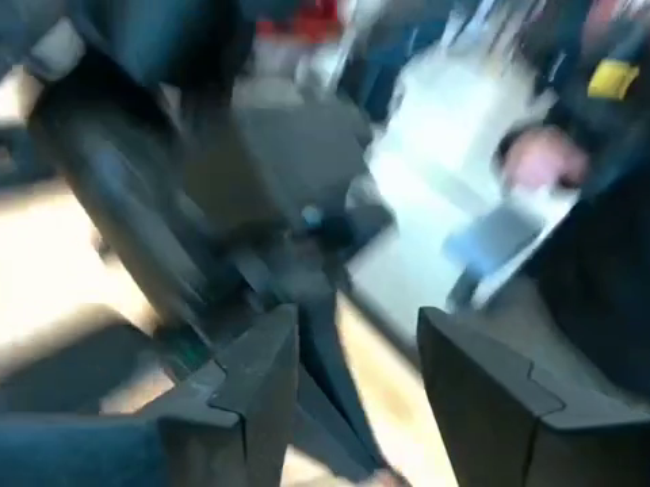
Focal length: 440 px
| the surface at column 60, row 272 vs the surface at column 198, row 455 farther | surface at column 60, row 272 |
| camera-to-surface at column 48, row 202 distance (mm) | 355 |
| the surface at column 134, row 272 camera depth (mm) | 164 |
| camera range to the surface at column 268, row 165 (mm) | 140 |
